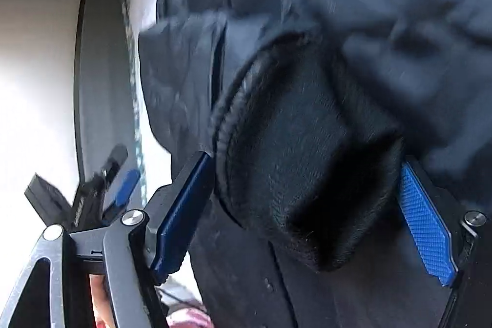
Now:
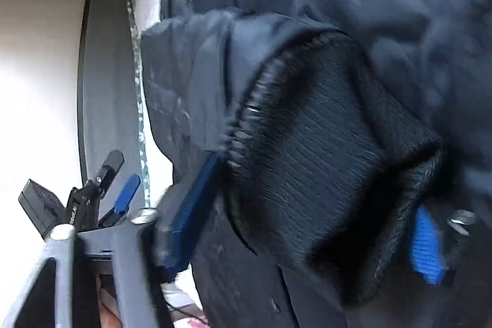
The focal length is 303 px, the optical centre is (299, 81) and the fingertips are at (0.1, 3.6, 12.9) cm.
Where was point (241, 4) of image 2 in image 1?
[235, 6]
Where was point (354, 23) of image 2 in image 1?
[331, 24]
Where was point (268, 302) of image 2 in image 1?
[262, 283]
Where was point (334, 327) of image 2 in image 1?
[323, 301]
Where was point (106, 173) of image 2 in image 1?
[111, 166]
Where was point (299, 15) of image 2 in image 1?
[286, 16]
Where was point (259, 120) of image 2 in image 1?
[246, 108]
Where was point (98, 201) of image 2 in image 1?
[103, 193]
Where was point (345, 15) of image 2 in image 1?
[324, 17]
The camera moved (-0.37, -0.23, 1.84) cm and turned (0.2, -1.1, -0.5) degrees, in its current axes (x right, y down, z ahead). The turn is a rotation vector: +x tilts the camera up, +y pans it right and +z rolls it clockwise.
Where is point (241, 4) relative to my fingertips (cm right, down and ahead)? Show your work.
In image 1: (235, 6)
Lens distortion: small
With the camera's turn undone = (235, 6) rotated by (-0.2, 1.1, 0.5) degrees = (242, 7)
Parallax in y = 7 - 4 = 3 px, too small to triangulate
Depth ~ 23.6 cm
Right of the camera ~ -4.7 cm
Down from the camera ~ -6.2 cm
From the fingertips = (right, down, depth) - fingertips = (-4.7, -6.2, 23.6) - (0.1, 3.6, 12.9) = (-4.8, -9.8, 10.7) cm
Is that point where the fingertips would close? no
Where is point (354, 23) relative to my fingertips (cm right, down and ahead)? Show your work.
In image 1: (331, 24)
Lens distortion: small
With the camera's turn undone = (331, 24) rotated by (-0.2, 1.1, 0.5) degrees = (337, 25)
Parallax in x = 337 - 354 = -17 px
Pixels from centre = 337 - 299 = 38 px
Depth = (focal length * move right - pixels from centre * move ahead) / parallax = (303 * (-0.37) - 38 * 1.84) / (-17) = (-112.11 - 69.92) / (-17) = -182.03 / (-17) = 10.7 cm
Right of the camera = (x - centre x) * depth / focal length = (354 - 299) * 10.7 / 303 = 1.9 cm
Down from the camera = (y - centre y) * depth / focal length = (23 - 81) * 10.7 / 303 = -2.0 cm
From the fingertips = (right, down, depth) - fingertips = (1.9, -2.0, 10.7) - (0.1, 3.6, 12.9) = (1.8, -5.6, -2.2) cm
Is that point where the fingertips would close? no
